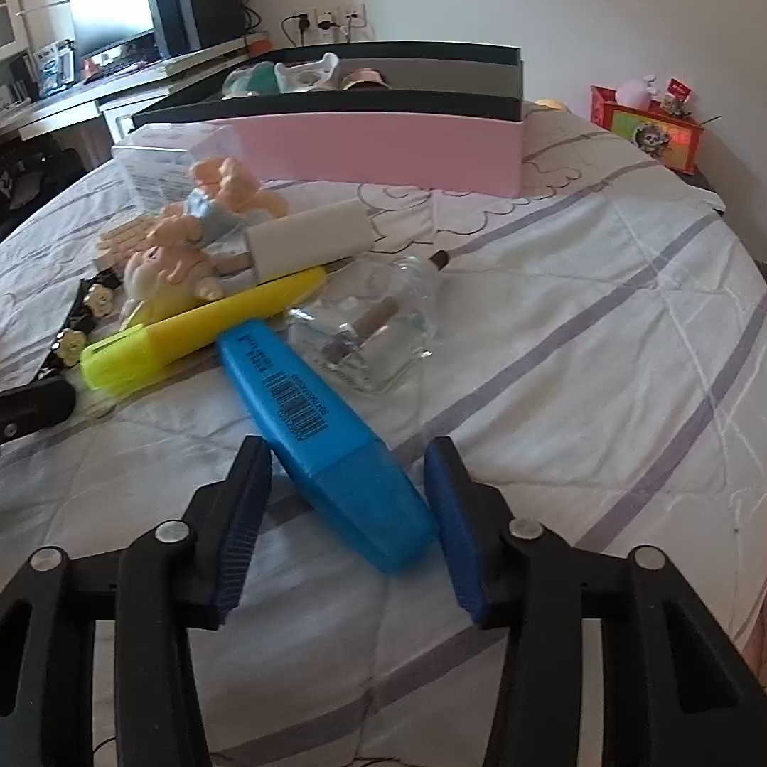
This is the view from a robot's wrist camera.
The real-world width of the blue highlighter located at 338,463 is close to 1 in.
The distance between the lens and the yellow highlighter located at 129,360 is 6 in.
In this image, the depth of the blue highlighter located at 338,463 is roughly 4 in.
